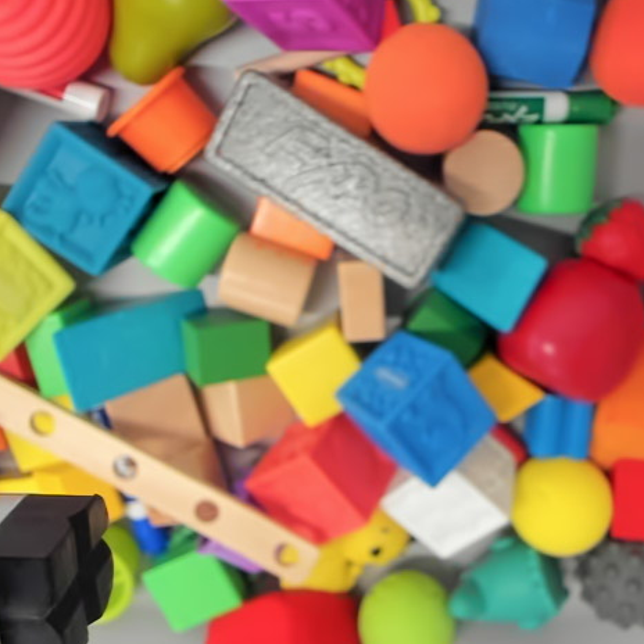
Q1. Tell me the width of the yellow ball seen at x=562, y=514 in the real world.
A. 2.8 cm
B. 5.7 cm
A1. B

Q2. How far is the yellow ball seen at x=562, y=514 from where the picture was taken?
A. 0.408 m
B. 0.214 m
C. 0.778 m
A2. A

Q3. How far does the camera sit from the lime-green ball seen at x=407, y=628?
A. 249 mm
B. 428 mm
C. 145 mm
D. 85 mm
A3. B

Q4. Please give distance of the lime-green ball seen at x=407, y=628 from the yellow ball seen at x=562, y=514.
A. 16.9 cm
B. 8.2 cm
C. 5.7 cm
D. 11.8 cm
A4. D

